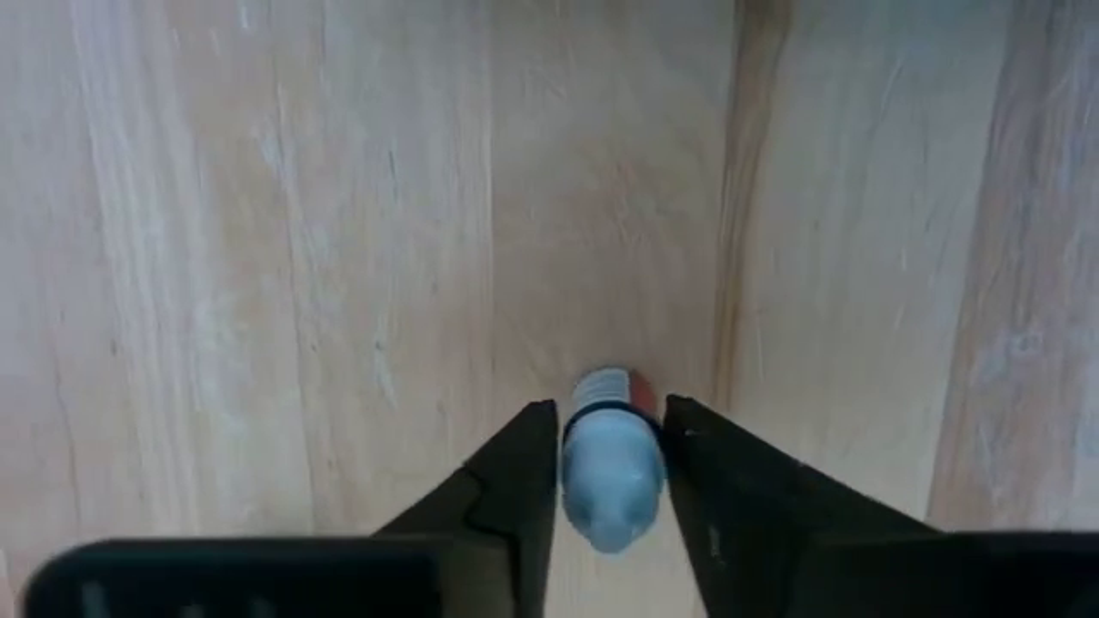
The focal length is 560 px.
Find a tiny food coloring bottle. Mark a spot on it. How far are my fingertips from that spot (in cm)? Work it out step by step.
Where the fingertips would meet: at (605, 412), depth ~ 11.0 cm
Tiny food coloring bottle: at (612, 476), depth ~ 8.3 cm
Ahead = object depth - fingertip depth = 8.3 - 11.0 = -2.7 cm
Right of the fingertips ~ -0.1 cm
Down from the fingertips ~ 0.5 cm
Total distance = sqrt(ahead**2 + right**2 + down**2) = sqrt((-2.7)**2 + (-0.1)**2 + 0.5**2) = 2.7 cm
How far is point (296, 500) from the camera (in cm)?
13.2
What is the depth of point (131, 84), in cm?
11.3
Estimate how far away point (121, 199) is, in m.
0.119
